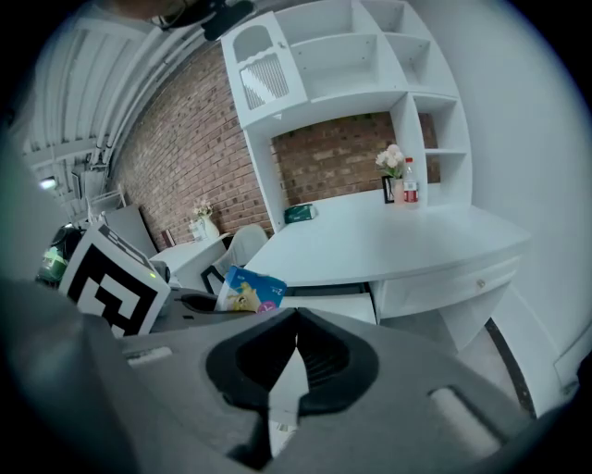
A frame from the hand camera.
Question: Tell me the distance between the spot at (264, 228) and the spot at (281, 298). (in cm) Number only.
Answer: 89.7

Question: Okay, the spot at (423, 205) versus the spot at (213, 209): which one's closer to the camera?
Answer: spot at (423, 205)

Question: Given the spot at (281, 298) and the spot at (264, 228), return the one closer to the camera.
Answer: spot at (281, 298)

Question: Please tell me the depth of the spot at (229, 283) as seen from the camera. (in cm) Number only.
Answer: 14.5

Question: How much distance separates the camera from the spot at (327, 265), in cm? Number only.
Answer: 33.8

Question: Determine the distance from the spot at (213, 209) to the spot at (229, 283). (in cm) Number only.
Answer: 116.0

